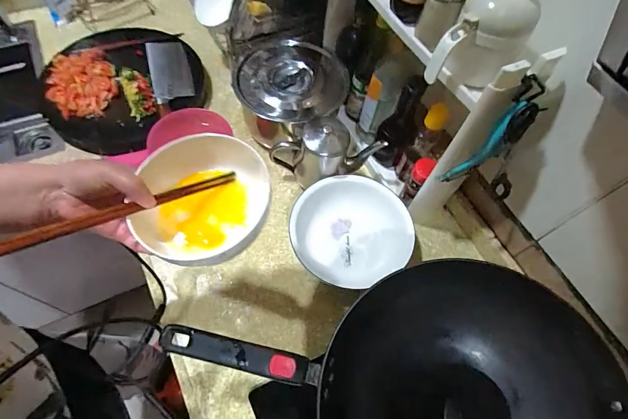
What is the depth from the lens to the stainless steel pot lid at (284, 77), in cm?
71.4
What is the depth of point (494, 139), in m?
0.487
